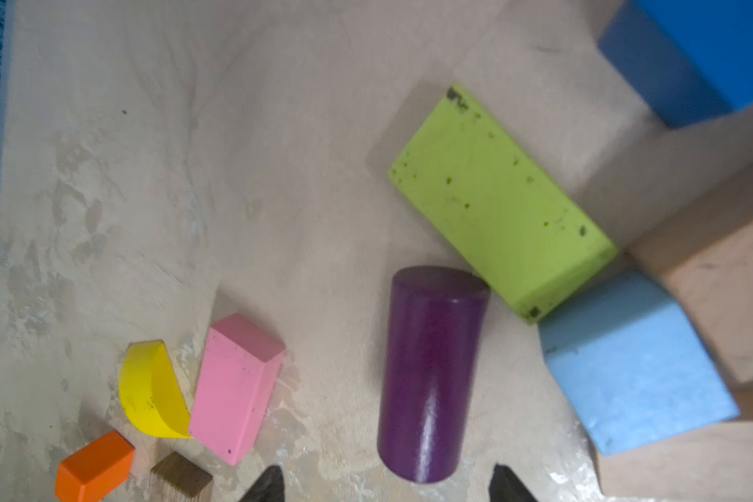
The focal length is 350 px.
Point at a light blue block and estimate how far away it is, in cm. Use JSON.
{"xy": [631, 363], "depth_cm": 8.0}
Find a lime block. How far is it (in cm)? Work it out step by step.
Pixel: (499, 202)
Edges: (421, 127), (576, 290)
Span in the image = √((576 - 421)² + (290 - 127)²) = 225 px
Actual span ≈ 6.0 cm
Distance = focal length × actual span / span in the image = 350 × 6.0 / 225 = 9.3 cm
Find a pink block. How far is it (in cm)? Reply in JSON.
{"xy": [236, 386], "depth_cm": 14.8}
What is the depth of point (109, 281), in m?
0.18
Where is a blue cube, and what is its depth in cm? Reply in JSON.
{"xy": [732, 47], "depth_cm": 6.2}
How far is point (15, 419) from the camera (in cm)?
25.7
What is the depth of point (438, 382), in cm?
10.2
